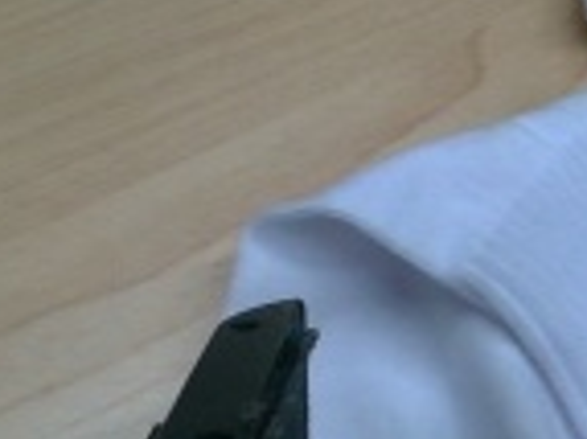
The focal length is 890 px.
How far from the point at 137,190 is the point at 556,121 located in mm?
78

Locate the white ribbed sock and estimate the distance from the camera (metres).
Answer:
[584, 244], 0.149 metres

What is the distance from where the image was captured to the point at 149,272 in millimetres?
158

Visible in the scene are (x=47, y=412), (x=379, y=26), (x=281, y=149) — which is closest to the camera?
(x=47, y=412)

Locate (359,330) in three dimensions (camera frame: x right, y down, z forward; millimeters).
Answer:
(11, 19, 149)

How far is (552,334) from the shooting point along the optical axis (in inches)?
5.38

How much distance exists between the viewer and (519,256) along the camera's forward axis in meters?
0.14

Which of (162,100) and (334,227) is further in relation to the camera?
(162,100)

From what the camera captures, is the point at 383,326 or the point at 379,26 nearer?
the point at 383,326

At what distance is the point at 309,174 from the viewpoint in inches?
6.88

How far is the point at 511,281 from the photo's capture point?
0.462 ft

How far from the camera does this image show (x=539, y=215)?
15.0 centimetres

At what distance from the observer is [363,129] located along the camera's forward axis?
183mm

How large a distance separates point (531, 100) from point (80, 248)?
0.325 feet

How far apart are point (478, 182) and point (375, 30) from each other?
6.3cm

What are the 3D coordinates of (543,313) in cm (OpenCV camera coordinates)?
(4.0, 1.5, 13.8)

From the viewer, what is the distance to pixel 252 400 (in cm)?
8.1

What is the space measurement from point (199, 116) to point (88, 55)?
2.7 centimetres
